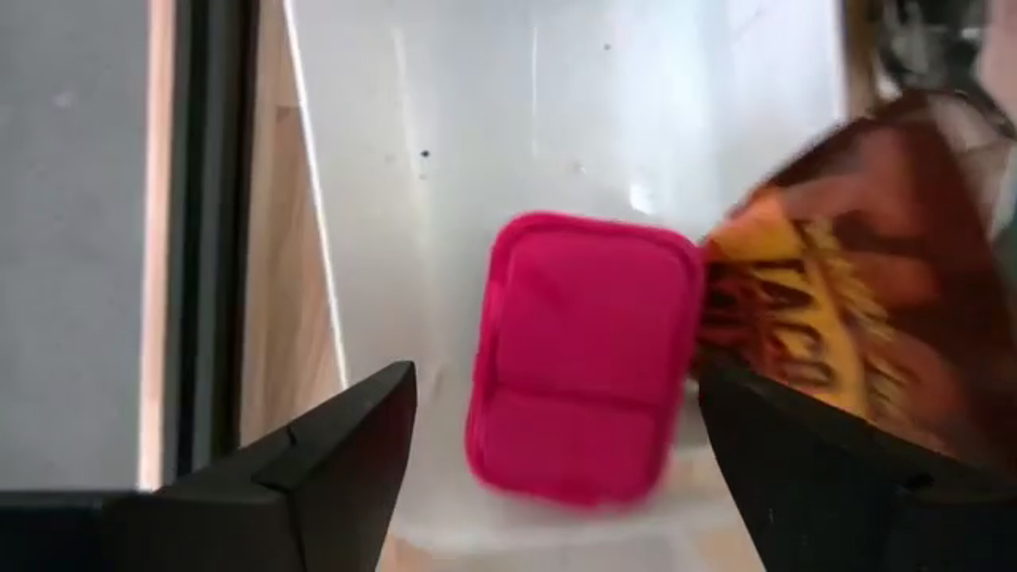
[request] Tell me how wide the pink packet is. A rough figure will do. Say it as you would aloud.
[reply] Forty-six millimetres
[request] Using depth, how far is the white container at pixel (413, 159) from the pink packet at pixel (585, 358)? A rough figure will do. Say it as you would aloud.
[reply] One hundred twenty millimetres
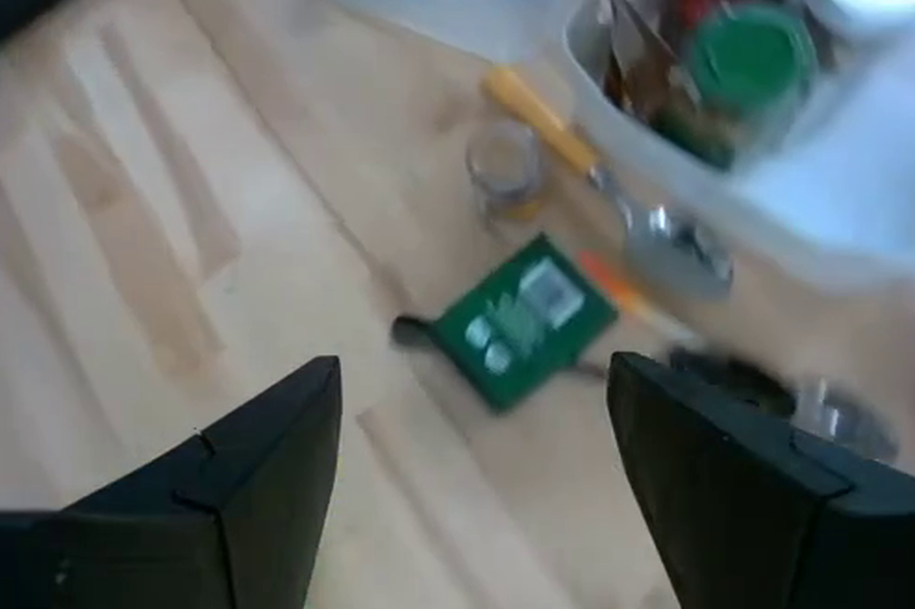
[request] Tell me how wide the green packet is. A rough figure will do. Say it as you would aloud.
[reply] Seventy-seven millimetres
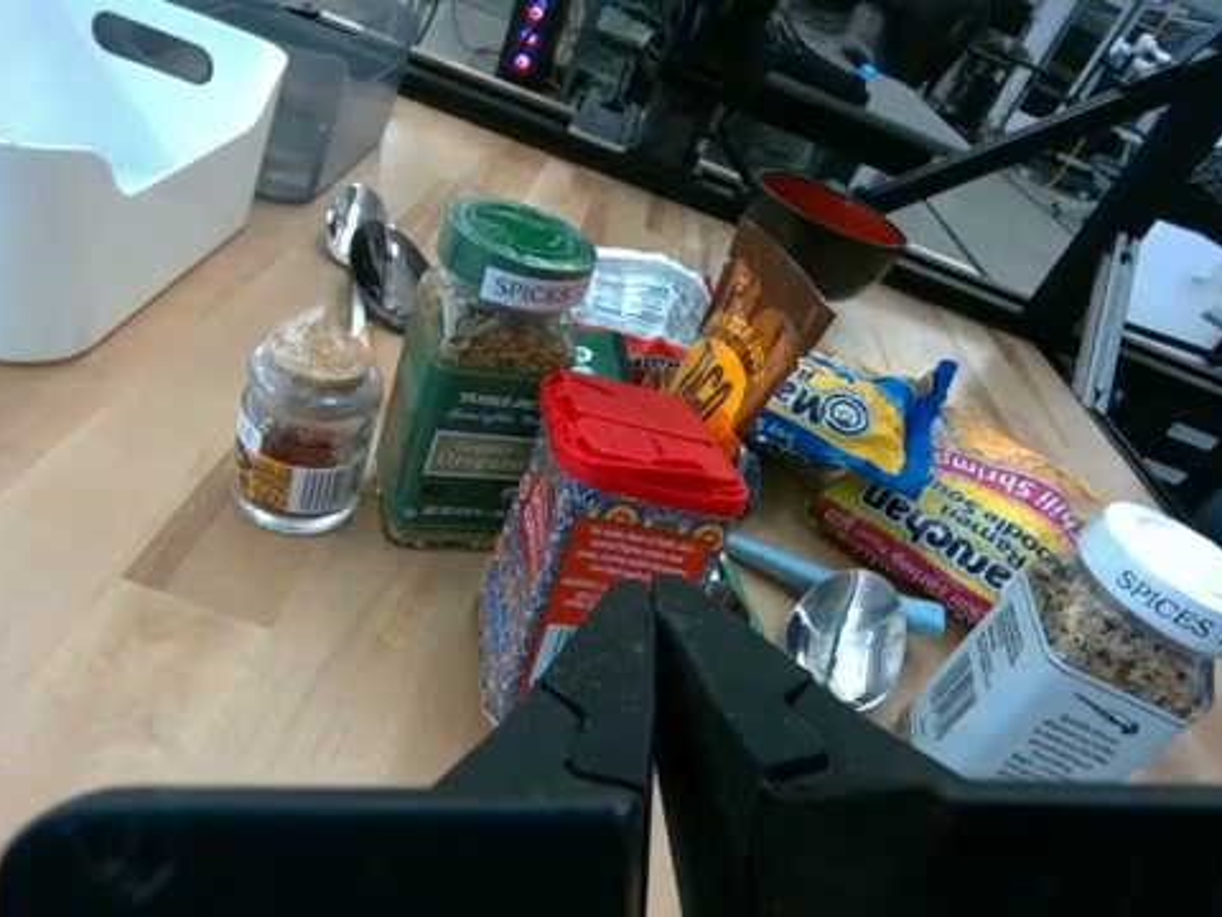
[request] Tell me how wide the small jar at pixel (309, 419) is. A rough figure will do. Say it as you would aloud.
[reply] Thirty-eight millimetres
